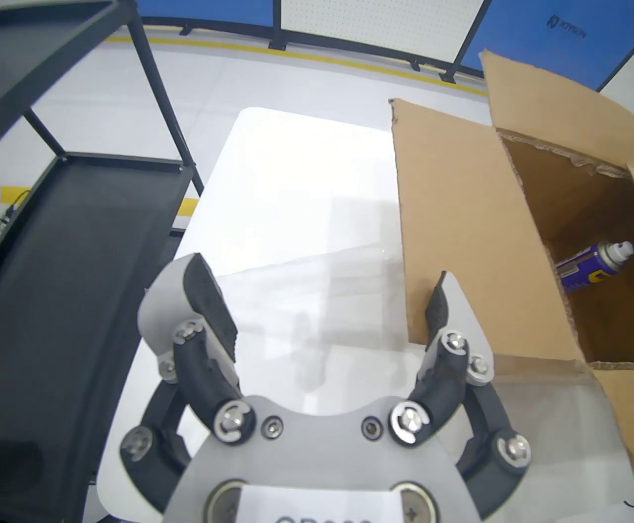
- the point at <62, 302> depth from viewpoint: 42.5 cm
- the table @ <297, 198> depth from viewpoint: 36.6 cm
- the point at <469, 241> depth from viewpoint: 14.6 cm
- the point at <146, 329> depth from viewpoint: 7.6 cm
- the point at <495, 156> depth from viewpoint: 19.8 cm
